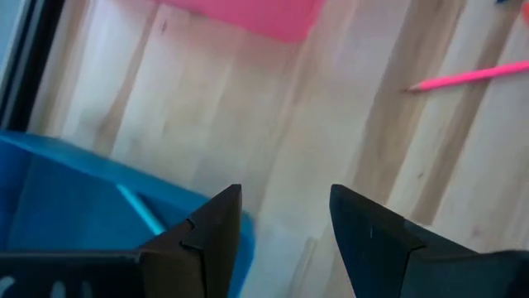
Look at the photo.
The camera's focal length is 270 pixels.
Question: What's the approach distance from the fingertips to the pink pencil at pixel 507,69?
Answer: ~0.141 m

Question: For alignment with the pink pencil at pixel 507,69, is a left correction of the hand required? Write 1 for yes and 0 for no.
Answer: 0

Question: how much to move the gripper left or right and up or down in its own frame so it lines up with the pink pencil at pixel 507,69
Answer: right: 0.195 m; up: 0.044 m

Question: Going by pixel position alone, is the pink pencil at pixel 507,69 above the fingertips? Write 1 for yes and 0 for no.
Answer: 1

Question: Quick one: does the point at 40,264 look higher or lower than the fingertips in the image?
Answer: lower

